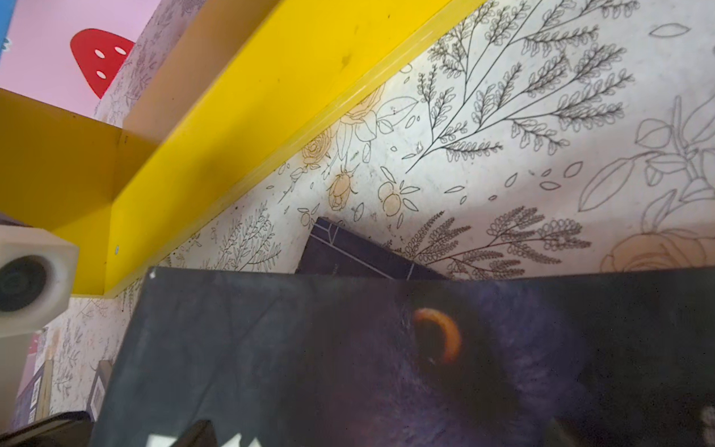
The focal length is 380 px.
### Can you tell how far point (1, 286) is from the camera? (in m)
0.134

### Which object lies further away from the lens, point (412, 143) or point (116, 438)?
point (412, 143)

### At what distance from the camera does point (184, 320) appear? (in m)
0.143

### Camera-to-point (241, 433) range? (in m)
0.119

### At what distance from the camera does point (141, 137) appear? (in m)
0.424

### What's the z-distance of point (629, 57) from the camera? (in m)
0.119

